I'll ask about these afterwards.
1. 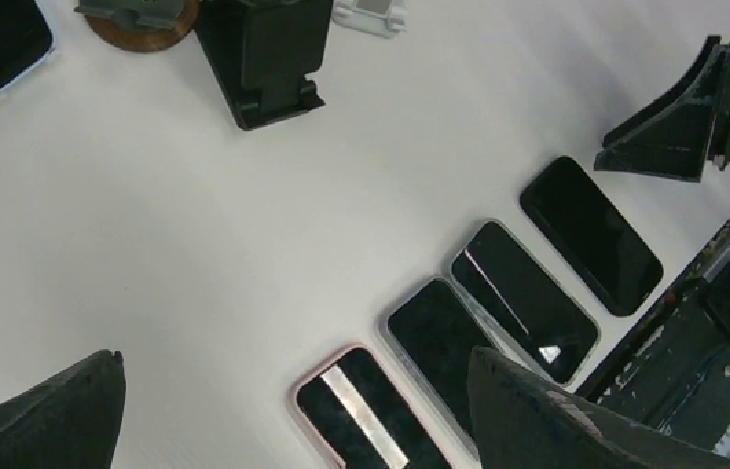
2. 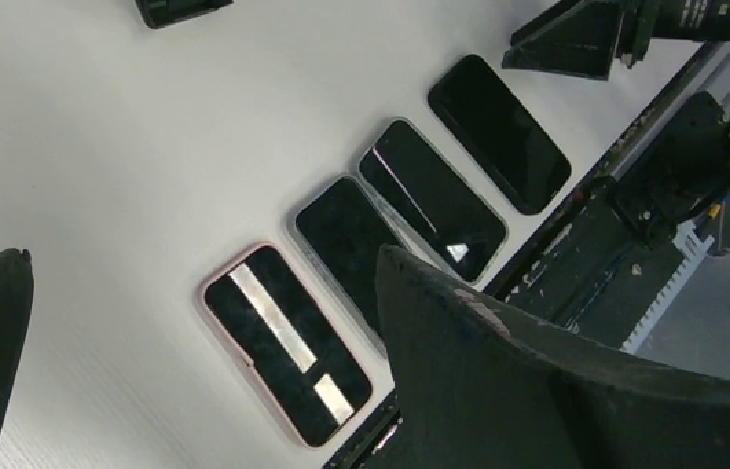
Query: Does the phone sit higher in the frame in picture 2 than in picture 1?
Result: yes
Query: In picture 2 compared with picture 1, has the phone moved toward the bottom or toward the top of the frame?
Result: toward the top
